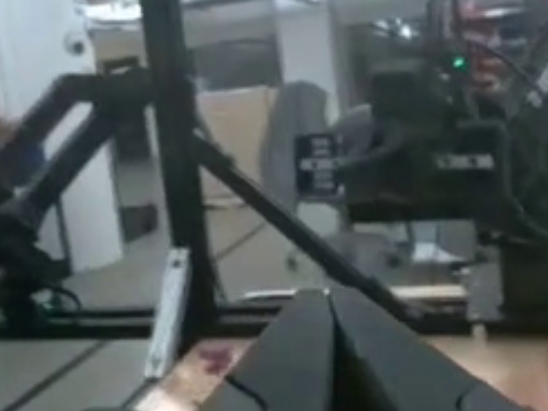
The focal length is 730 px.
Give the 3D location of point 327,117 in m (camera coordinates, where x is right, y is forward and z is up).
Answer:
(0.050, 0.682, 0.083)

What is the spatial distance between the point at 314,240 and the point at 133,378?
24.1 cm

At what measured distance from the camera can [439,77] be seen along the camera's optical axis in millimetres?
604

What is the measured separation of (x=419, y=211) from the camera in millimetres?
596

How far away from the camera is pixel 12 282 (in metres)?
0.90

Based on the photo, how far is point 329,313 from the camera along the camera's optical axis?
9.5cm

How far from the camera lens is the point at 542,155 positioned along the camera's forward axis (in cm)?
73.1

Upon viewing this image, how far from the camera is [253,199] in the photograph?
2.592 feet

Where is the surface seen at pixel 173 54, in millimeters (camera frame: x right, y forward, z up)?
(-109, 777, 163)

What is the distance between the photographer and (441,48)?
2.049ft

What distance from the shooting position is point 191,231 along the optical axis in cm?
81.3

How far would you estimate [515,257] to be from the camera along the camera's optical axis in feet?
2.45

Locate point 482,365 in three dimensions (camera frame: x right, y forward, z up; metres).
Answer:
(0.191, 0.675, -0.147)

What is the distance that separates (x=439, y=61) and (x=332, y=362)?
1.845 feet
